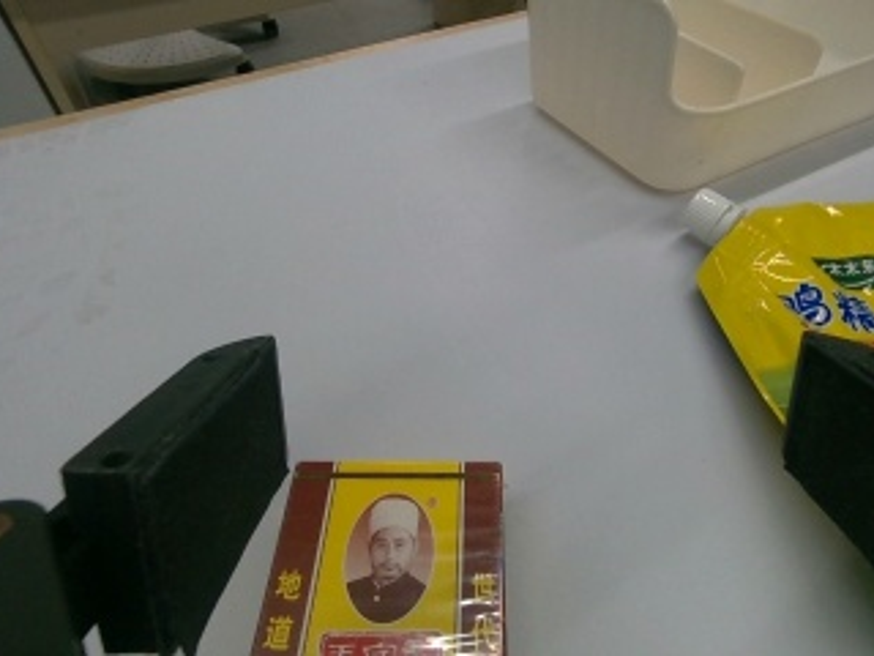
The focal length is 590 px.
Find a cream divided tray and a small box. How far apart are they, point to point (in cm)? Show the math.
Cream divided tray: at (695, 86), depth ≈ 28.1 cm
Small box: at (386, 583), depth ≈ 14.4 cm
Gap in the image plane ≈ 21.8 cm
Depth gap = 28.1 - 14.4 = 13.7 cm
Total distance = √(gap in the image plane² + depth gap²) = √(21.8² + 13.7²) = 25.7 cm
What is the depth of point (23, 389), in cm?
21.5
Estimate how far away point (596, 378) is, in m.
0.217
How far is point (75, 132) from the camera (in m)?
0.342
